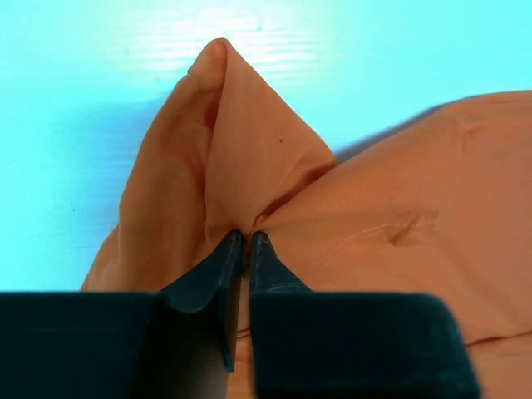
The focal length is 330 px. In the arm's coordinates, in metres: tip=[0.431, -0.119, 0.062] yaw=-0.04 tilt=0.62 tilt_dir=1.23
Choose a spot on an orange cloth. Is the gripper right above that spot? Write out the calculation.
Orange cloth: pixel (249, 166)
Spot straight below the gripper: (240, 221)
Offset right in the image ~ 0.006 m
Offset up in the image ~ 0.028 m
Image right, in the arm's axes = (cos(yaw), sin(yaw)) = (cos(-0.04), sin(-0.04)) = (0.999, -0.040)
Image up, in the arm's axes = (-sin(yaw), cos(yaw)) = (0.040, 0.999)
Move = offset right * image right + offset up * image up = 0.006 * (0.999, -0.040) + 0.028 * (0.040, 0.999) = (0.007, 0.028) m
New position = tip + move = (0.431, -0.119) + (0.007, 0.028) = (0.438, -0.091) m
Distance to move = sqrt(0.007**2 + 0.028**2) = 0.029 m
Lined up (within 0.02 m)? 0.029 >= 0.02, so no
